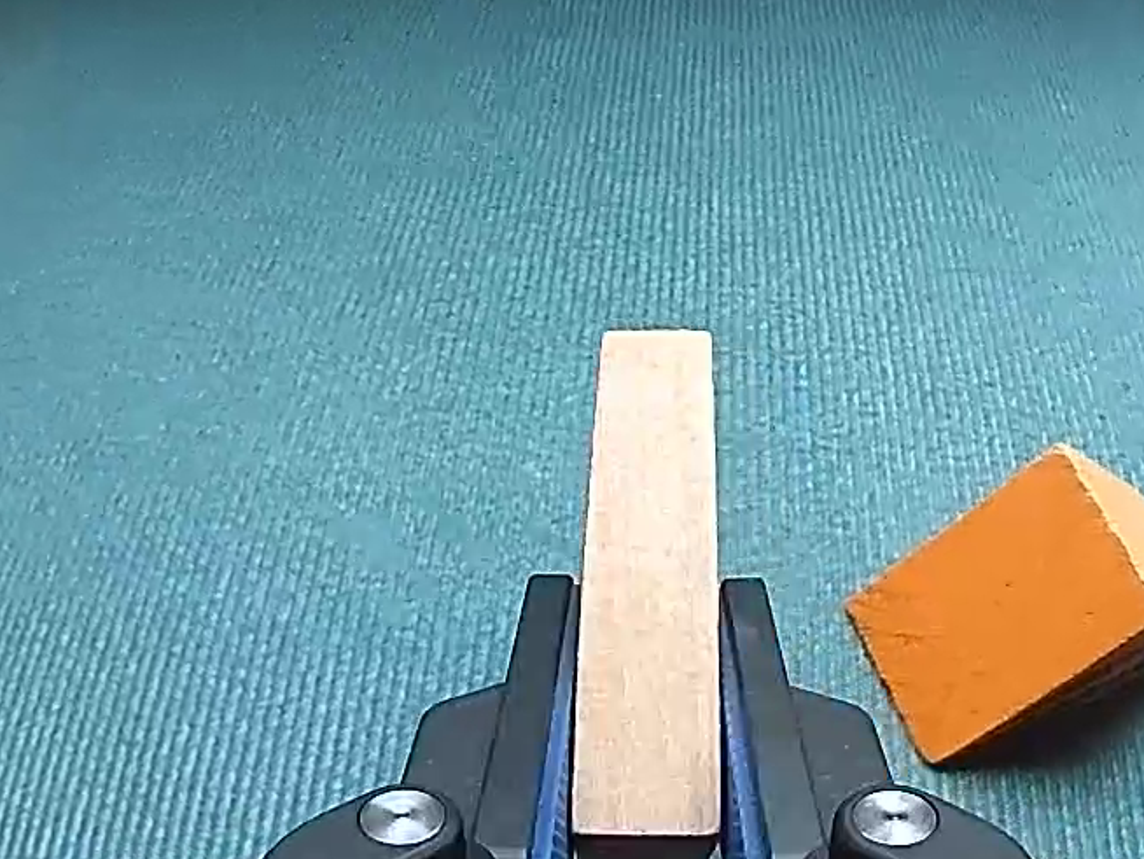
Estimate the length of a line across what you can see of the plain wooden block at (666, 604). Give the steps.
Real span ~ 1.3 cm
Edge pixels: (579, 604), (716, 604)
Span in the image = 716 - 579 = 137 px
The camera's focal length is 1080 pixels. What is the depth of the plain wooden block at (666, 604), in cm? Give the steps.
Distance from the camera = focal length * real span / span in the image = 1080 * 1.3 / 137 = 10.2 cm
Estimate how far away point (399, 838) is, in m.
0.076
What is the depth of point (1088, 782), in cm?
13.7
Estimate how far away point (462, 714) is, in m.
0.100
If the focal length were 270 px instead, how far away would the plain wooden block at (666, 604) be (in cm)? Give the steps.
Distance from the camera = focal length * real span / span in the image = 270 * 1.3 / 137 = 2.6 cm
